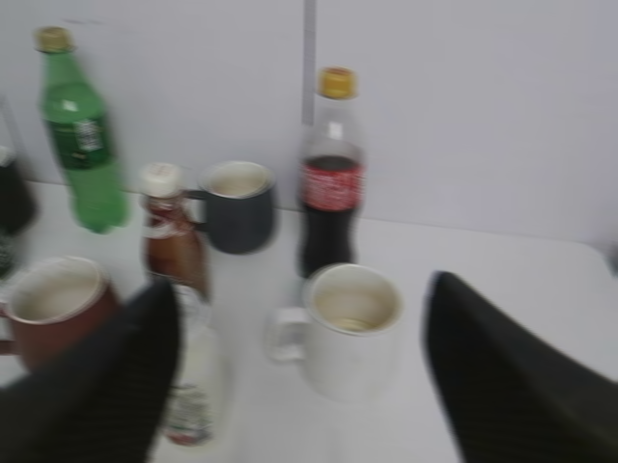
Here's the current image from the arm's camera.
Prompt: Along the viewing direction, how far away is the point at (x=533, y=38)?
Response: 18.1 in

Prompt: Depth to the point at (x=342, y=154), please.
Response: 16.4 in

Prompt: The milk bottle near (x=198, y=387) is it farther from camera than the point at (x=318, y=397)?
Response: no

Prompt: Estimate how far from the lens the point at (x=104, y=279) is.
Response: 15.9 in

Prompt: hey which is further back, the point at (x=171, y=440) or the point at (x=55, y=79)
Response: the point at (x=55, y=79)

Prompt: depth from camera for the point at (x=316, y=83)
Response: 20.5 in

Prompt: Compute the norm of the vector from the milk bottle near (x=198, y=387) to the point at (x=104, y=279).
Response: 5.6 in

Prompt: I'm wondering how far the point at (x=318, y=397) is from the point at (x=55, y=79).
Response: 15.6 in

